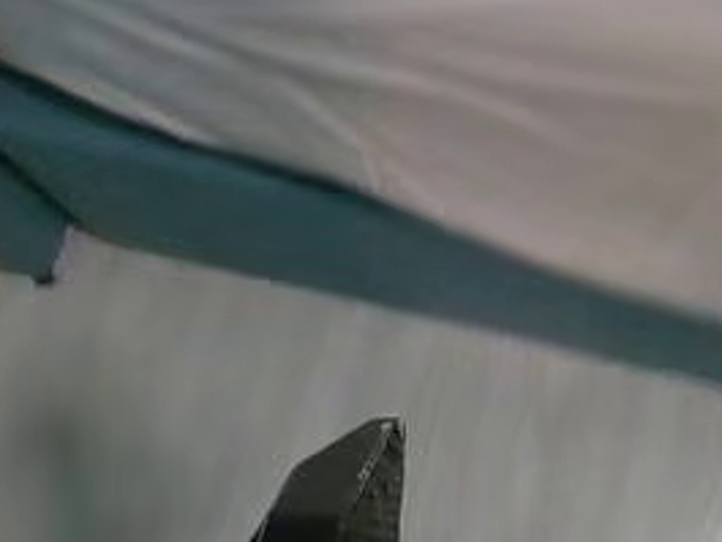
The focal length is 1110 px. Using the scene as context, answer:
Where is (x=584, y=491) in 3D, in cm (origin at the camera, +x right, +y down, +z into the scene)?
(14.2, 14.0, 67.9)

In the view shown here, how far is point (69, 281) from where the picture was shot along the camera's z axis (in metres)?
0.810

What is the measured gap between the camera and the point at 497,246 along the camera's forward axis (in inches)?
20.67

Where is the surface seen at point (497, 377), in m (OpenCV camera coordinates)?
(0.090, 0.070, 0.709)

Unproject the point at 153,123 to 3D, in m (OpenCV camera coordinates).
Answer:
(-0.096, -0.069, 0.547)

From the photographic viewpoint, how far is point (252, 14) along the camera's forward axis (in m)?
0.440

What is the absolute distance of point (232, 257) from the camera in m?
0.741

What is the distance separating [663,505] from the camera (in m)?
0.666

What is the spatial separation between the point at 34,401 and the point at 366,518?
0.735 m

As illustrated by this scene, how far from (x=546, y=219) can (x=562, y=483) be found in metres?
0.252

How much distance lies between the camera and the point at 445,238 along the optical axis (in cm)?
56.8

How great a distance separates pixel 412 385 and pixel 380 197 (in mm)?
224

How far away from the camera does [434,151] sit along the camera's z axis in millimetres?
475

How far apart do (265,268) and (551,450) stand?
0.726 ft

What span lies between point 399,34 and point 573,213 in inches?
4.52

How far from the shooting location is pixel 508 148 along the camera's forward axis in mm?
456

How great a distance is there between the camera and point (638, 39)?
387mm

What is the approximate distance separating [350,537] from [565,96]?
35.3 centimetres
